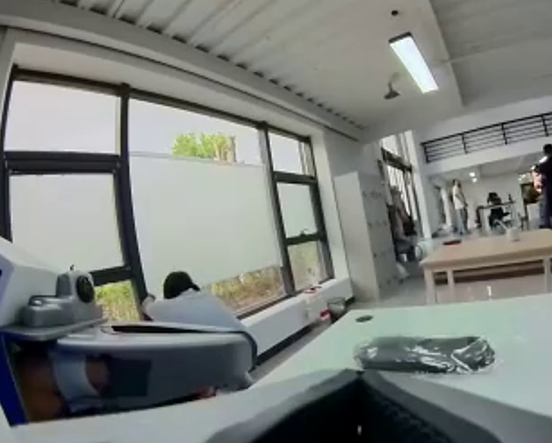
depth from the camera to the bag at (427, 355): 41 centimeters.
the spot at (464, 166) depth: 443 centimeters.
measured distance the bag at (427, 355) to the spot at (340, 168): 392 centimeters.
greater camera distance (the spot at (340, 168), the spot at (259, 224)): The spot at (340, 168).
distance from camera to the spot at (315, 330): 295 centimeters.
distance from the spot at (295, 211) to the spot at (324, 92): 165 centimeters.
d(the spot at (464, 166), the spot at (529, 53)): 267 centimeters.
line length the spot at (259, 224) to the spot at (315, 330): 138 centimeters.
